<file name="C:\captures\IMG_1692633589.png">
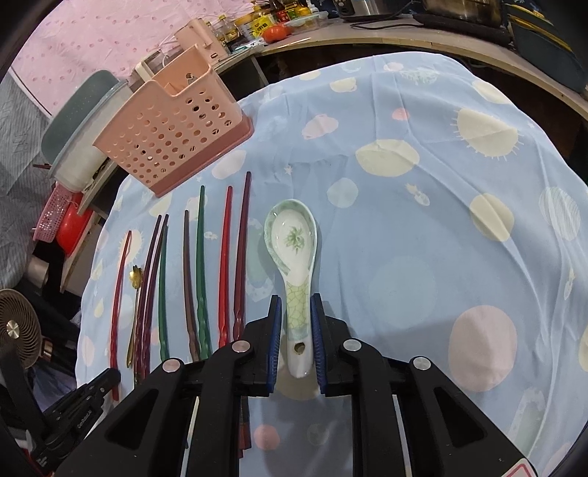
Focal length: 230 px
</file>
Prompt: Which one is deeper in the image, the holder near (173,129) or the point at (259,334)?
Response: The holder near (173,129)

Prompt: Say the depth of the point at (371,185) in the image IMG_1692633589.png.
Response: 0.155 meters

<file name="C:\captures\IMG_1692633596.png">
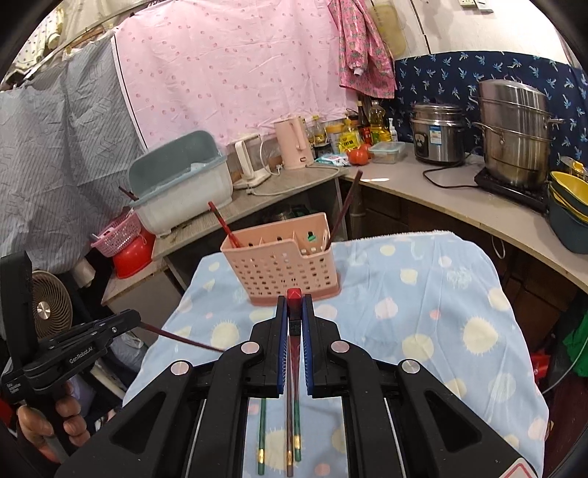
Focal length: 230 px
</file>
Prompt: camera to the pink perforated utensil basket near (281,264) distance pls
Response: 0.386 meters

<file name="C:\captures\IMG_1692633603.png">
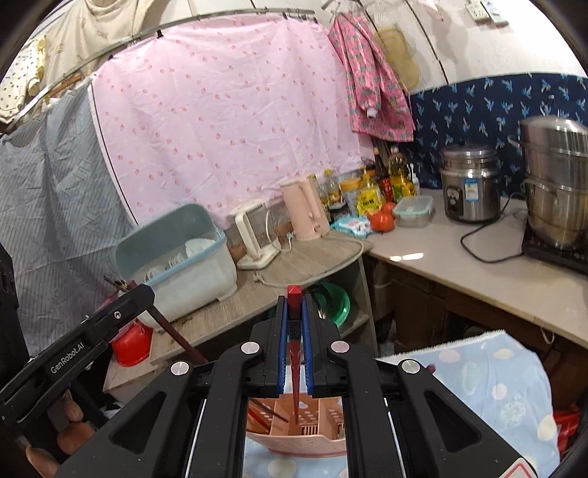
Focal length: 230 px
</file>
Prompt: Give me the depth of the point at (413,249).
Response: 0.654 meters

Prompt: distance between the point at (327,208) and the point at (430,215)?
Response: 0.464 meters

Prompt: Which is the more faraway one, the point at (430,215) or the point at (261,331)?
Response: The point at (430,215)

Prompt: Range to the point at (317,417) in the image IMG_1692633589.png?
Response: 0.101 meters

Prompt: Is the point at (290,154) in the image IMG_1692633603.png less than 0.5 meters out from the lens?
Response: No

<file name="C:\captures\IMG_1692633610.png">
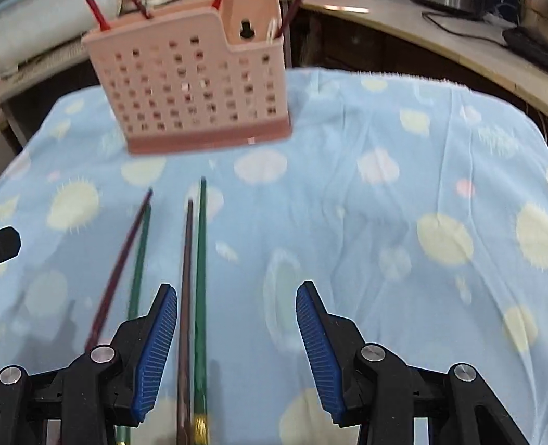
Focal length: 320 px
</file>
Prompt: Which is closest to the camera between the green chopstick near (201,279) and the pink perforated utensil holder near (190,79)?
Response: The green chopstick

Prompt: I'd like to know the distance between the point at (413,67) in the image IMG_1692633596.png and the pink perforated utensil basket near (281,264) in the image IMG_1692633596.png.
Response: 1.216 meters

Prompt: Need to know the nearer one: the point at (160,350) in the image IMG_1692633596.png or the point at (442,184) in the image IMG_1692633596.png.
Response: The point at (160,350) in the image IMG_1692633596.png

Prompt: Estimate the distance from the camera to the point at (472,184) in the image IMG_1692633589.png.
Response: 0.120 meters

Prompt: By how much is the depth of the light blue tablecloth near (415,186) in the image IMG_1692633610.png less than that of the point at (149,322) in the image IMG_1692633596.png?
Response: 0.519 meters

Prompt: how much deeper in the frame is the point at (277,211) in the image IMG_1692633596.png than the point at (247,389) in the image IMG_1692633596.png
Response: 0.927 meters

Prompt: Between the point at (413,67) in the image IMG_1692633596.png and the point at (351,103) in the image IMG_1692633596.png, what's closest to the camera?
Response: The point at (413,67) in the image IMG_1692633596.png

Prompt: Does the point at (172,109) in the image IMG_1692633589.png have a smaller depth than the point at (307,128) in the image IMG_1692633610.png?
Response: Yes

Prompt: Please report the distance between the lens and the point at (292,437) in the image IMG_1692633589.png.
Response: 0.099 meters

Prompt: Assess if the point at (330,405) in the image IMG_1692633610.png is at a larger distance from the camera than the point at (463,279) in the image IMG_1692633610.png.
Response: No

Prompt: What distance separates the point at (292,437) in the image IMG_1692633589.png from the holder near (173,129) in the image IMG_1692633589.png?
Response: 0.324 meters

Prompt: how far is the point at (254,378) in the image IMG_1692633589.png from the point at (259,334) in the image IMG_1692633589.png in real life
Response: 0.024 meters

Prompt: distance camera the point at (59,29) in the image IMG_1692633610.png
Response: 0.507 meters

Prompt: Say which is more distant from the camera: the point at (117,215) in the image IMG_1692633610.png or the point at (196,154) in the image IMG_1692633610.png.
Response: The point at (196,154) in the image IMG_1692633610.png

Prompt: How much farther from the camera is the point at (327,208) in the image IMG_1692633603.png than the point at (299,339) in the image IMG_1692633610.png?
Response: 0.835 meters

